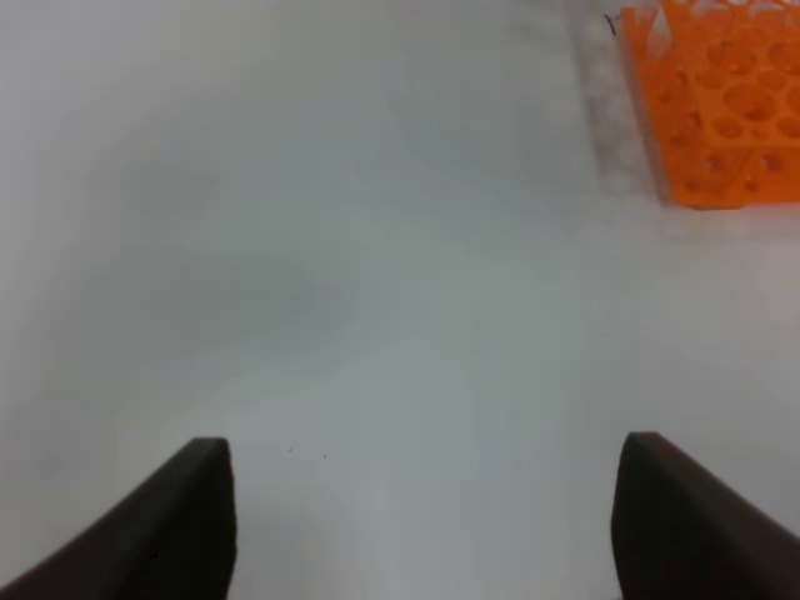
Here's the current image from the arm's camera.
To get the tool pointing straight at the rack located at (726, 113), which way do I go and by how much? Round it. Correction is 17 centimetres to the right and 1 centimetre up.
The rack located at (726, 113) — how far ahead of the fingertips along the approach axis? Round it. I'd say 31 centimetres.
